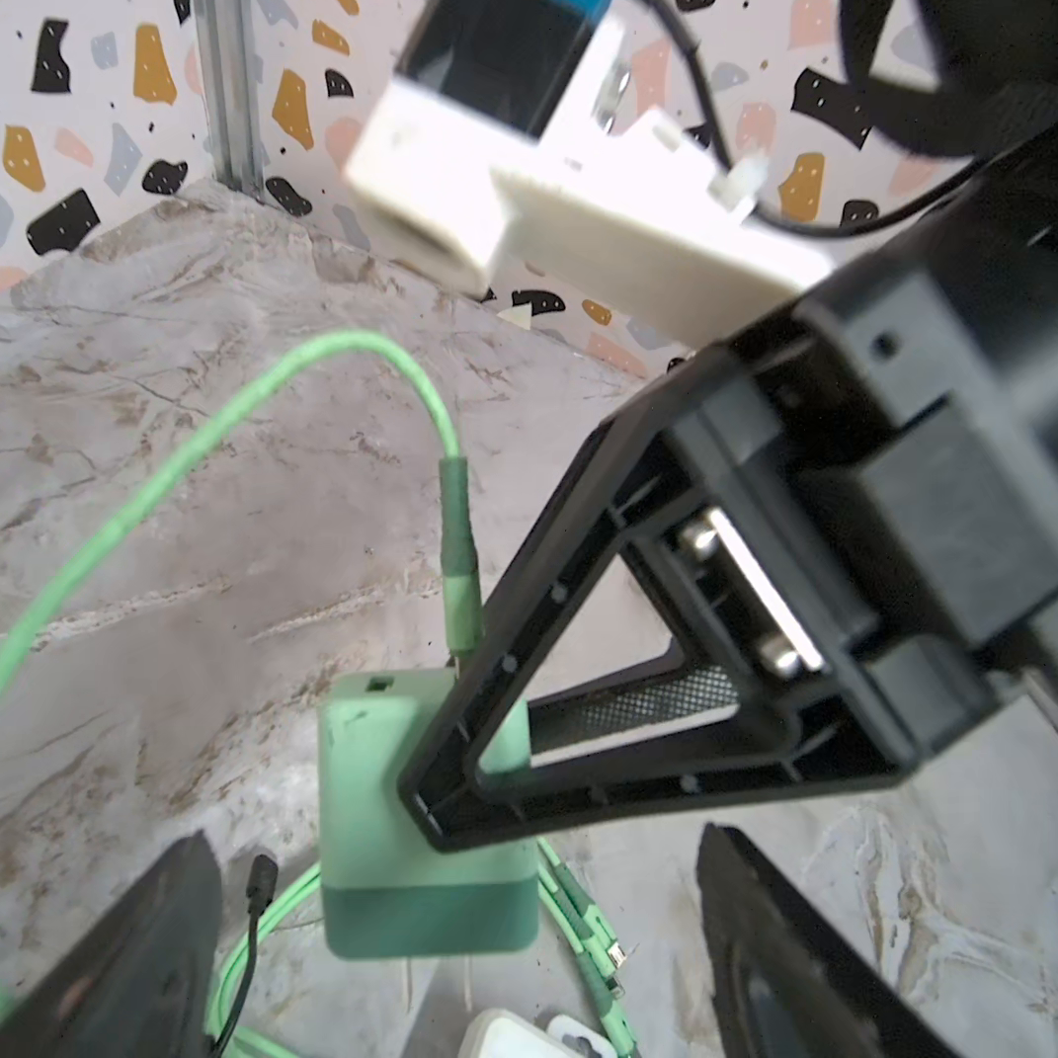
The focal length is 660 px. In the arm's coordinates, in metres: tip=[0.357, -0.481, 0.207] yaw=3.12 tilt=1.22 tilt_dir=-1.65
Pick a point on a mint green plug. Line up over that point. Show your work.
Mint green plug: at (410, 826)
Spot straight below the gripper: (436, 921)
Error right in the image ≈ -0.006 m
Error up in the image ≈ 0.012 m
Image right, in the arm's axes = (cos(yaw), sin(yaw)) = (cos(3.12), sin(3.12)) = (-1.000, 0.022)
Image up, in the arm's axes = (-sin(yaw), cos(yaw)) = (-0.022, -1.000)
Move = error right · image right + error up · image up = -0.006 · (-1.000, 0.022) + 0.012 · (-0.022, -1.000) = (0.006, -0.012) m
New position = tip + move = (0.357, -0.481) + (0.006, -0.012) = (0.363, -0.493) m
Distance to move = √(0.006² + (-0.012)²) = 0.013 m
Already lined up (within 0.02 m)? 0.013 < 0.02, so yes
